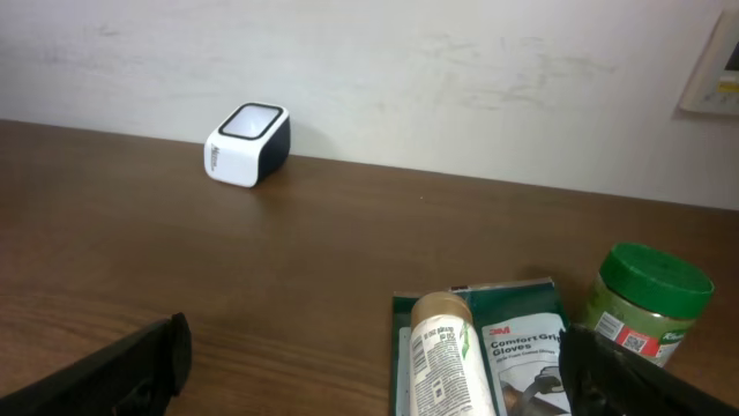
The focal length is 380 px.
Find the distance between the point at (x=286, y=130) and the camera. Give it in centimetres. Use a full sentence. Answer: The estimated depth of the point at (x=286, y=130) from the camera is 58 centimetres.
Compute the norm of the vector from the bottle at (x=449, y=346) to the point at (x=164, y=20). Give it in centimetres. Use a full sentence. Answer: A string stretched from the bottle at (x=449, y=346) to the point at (x=164, y=20) would measure 63 centimetres.
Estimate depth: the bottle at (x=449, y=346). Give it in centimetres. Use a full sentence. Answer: The bottle at (x=449, y=346) is at a depth of 24 centimetres.
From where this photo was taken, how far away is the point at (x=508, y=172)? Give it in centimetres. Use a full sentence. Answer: Seen from the camera, the point at (x=508, y=172) lies at a depth of 60 centimetres.
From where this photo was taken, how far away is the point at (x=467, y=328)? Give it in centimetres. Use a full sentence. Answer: The estimated depth of the point at (x=467, y=328) from the camera is 26 centimetres.
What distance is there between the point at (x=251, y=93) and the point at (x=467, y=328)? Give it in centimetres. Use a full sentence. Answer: The direct distance between the point at (x=251, y=93) and the point at (x=467, y=328) works out to 52 centimetres.
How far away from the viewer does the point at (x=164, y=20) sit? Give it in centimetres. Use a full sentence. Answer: In this image, the depth of the point at (x=164, y=20) is roughly 58 centimetres.
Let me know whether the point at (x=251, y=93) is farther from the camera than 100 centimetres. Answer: No.
